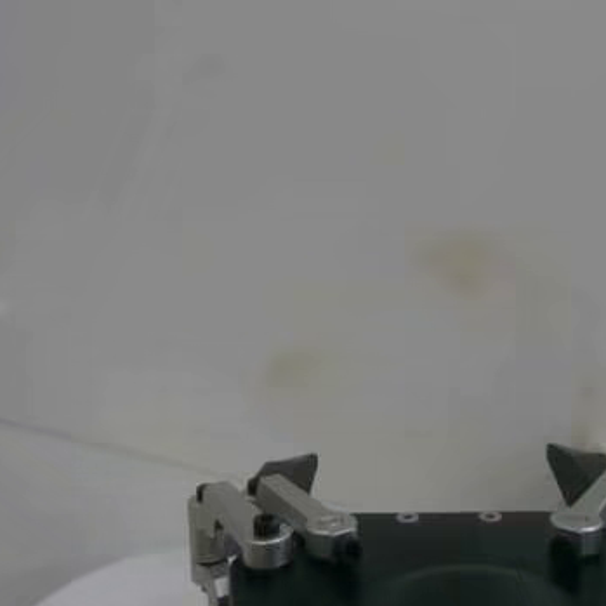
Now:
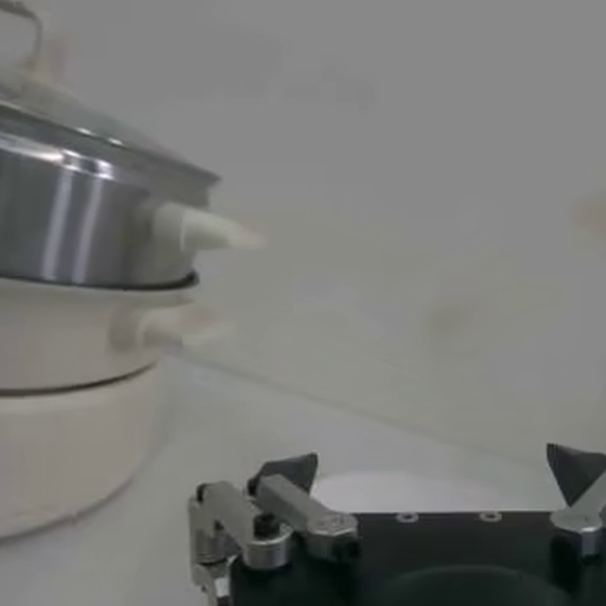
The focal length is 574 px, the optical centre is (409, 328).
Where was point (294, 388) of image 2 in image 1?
[116, 445]
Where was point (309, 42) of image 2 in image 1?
[128, 75]
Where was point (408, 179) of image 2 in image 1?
[239, 221]
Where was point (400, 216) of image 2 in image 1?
[230, 259]
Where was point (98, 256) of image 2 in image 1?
out of view
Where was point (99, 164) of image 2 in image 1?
out of view
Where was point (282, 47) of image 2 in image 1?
[97, 79]
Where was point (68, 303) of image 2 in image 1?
out of view
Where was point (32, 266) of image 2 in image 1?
out of view
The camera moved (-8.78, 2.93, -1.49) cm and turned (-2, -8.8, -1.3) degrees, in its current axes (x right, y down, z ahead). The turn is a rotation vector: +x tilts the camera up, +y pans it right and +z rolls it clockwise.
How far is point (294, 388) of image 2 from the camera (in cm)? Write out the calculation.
Same point in image 1: (116, 445)
Lens distortion: small
Without the rotation = (116, 445) rotated by (2, 8.8, 1.3) degrees = (219, 412)
Parallax in x = 219 - 294 = -75 px
Pixels from centre = 219 - 409 = -190 px
Depth = (focal length × move right - pixels from centre × move ahead) / parallax = (574 × (-8.78) - (-190) × (-1.49)) / (-75) = (-5039.72 - 283.1) / (-75) = -5322.82 / (-75) = 71.0 cm
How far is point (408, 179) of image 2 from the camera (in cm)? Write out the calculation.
Same point in image 1: (239, 221)
Lens distortion: small
Without the rotation = (239, 221) rotated by (2, 8.8, 1.3) degrees = (333, 201)
Parallax in x = 333 - 408 = -75 px
Pixels from centre = 333 - 409 = -76 px
Depth = (focal length × move right - pixels from centre × move ahead) / parallax = (574 × (-8.78) - (-76) × (-1.49)) / (-75) = (-5039.72 - 113.24) / (-75) = -5152.96 / (-75) = 68.7 cm
